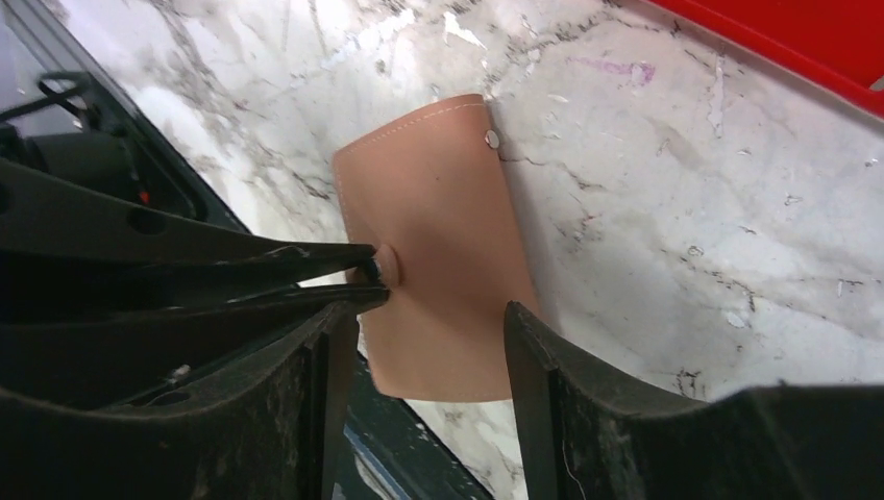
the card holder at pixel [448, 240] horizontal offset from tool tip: right by 0.7 centimetres
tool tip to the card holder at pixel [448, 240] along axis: 2.5 centimetres
